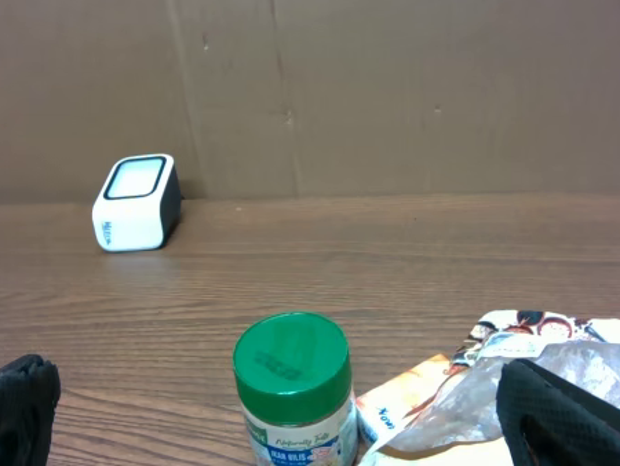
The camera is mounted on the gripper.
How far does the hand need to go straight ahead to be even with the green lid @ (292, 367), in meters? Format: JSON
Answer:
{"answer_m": 0.113}
